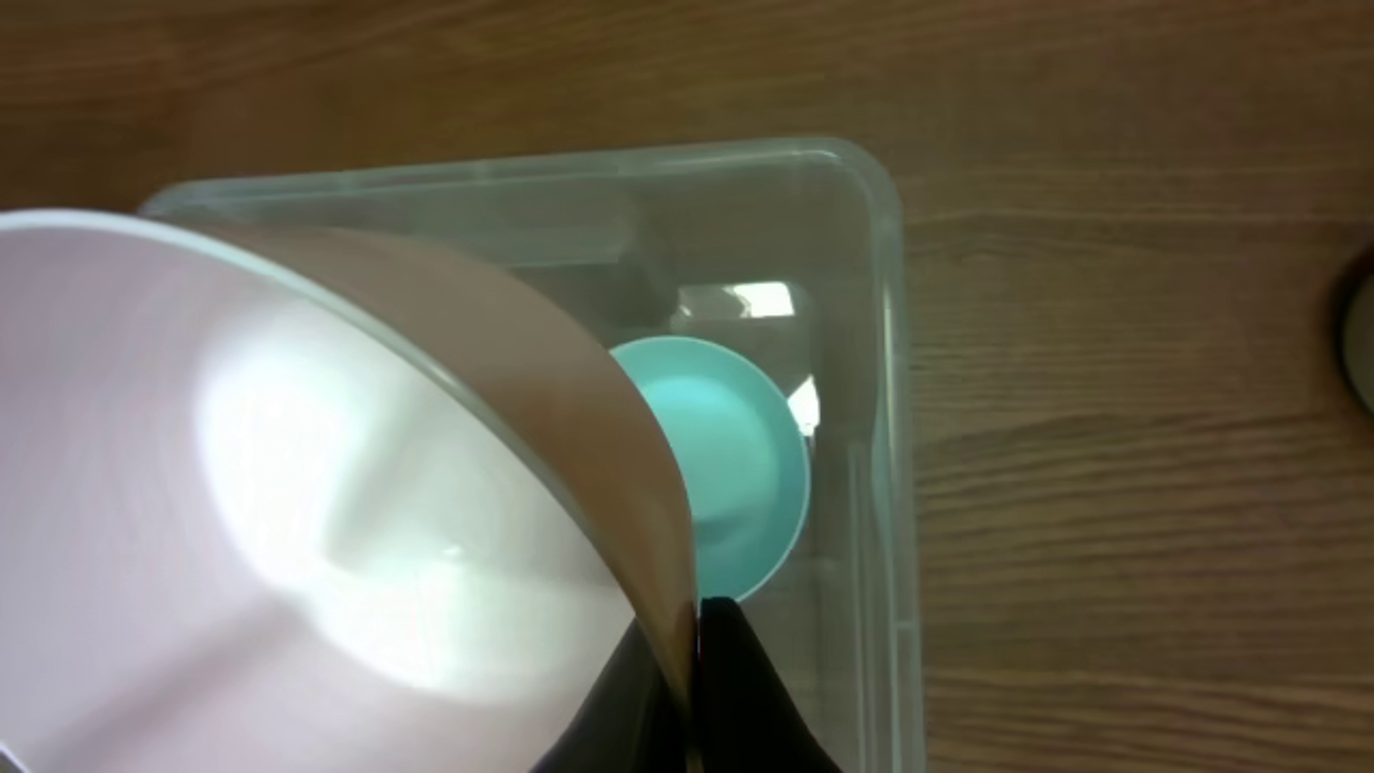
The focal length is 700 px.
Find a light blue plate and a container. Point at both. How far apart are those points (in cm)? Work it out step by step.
Light blue plate: pixel (718, 400), depth ≈ 32.8 cm
Container: pixel (718, 243), depth ≈ 30.1 cm
Gap in the image plane ≈ 6.8 cm
Depth gap = 32.8 − 30.1 = 2.7 cm
Straight-line distance = √(gap in the image plane² + depth gap²) = √(6.8² + 2.7²) = 7.3 cm
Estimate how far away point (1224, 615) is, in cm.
31.6
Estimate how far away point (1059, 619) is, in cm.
32.6
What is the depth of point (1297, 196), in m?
0.328
